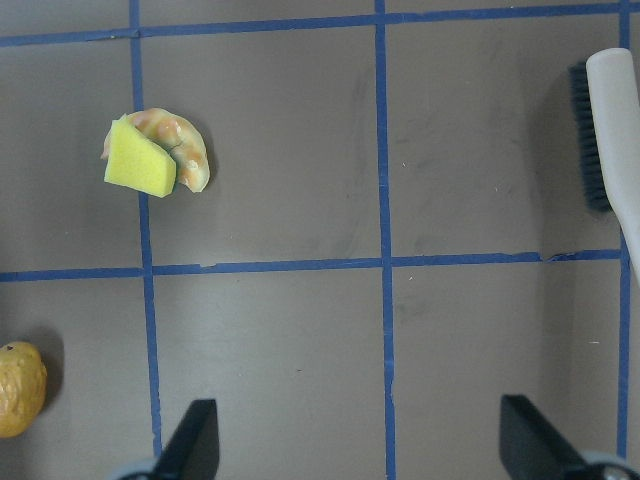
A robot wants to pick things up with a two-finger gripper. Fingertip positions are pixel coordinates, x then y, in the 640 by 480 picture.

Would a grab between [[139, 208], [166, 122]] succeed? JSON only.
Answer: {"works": true}

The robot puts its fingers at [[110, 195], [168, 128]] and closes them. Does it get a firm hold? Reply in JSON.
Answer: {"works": true}

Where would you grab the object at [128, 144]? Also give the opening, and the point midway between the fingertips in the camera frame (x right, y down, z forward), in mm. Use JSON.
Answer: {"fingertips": [[141, 201], [157, 122]], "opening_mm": 76, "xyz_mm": [-163, -76, 442]}

